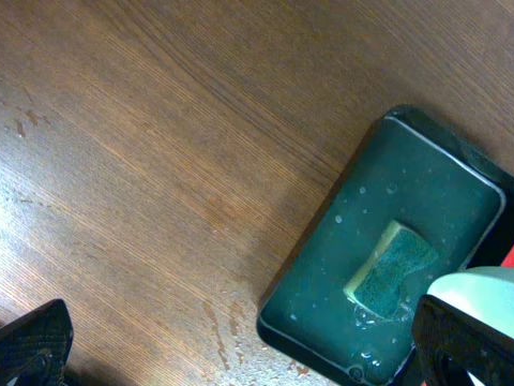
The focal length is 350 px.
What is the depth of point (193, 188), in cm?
36.0
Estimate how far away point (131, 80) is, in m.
0.347
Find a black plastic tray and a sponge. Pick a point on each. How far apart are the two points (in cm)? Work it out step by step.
Black plastic tray: at (405, 204), depth ≈ 37.4 cm
Sponge: at (391, 271), depth ≈ 36.0 cm
Offset across the image ≈ 7.3 cm
Depth offset = 37.4 − 36.0 = 1.4 cm
Total distance = √(offset across the image² + depth offset²) = √(7.3² + 1.4²) = 7.4 cm
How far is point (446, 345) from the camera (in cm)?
8.0
